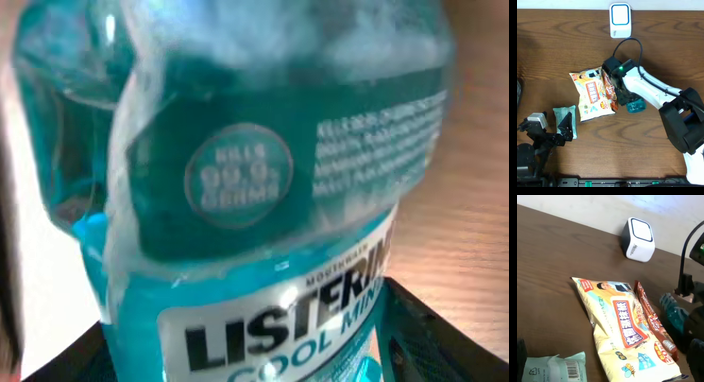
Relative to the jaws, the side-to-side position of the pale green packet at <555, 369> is 5.7 cm left.
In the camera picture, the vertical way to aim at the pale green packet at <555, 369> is down.
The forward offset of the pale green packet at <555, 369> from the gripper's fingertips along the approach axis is 6.2 cm.
